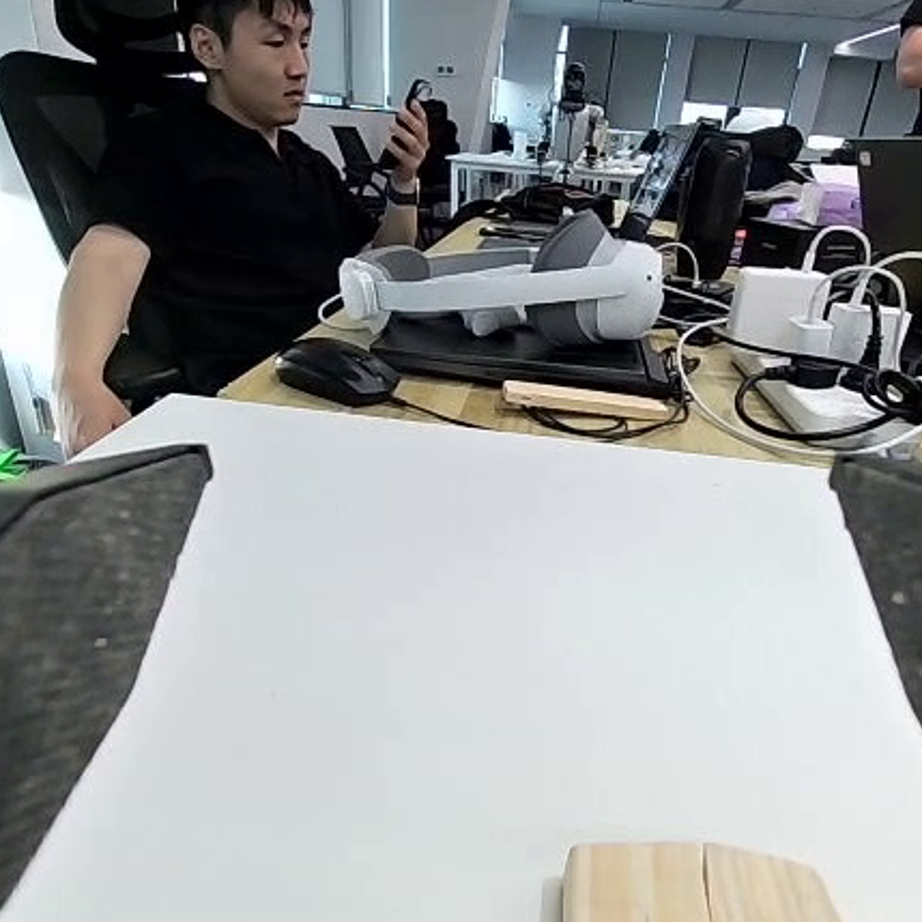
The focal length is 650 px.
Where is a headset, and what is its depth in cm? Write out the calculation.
Pixel: (589, 286)
Edge pixels: (344, 305), (660, 269)
Size in the image = sqrt((660 - 344)^2 + (305 - 269)^2) = 318 px
Physical size ≈ 28.2 cm
Distance = focal length * physical size / size in the image = 650 * 28.2 / 318 = 57.6 cm
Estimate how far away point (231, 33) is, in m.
0.972
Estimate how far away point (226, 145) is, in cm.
100.5
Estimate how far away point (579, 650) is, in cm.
28.3
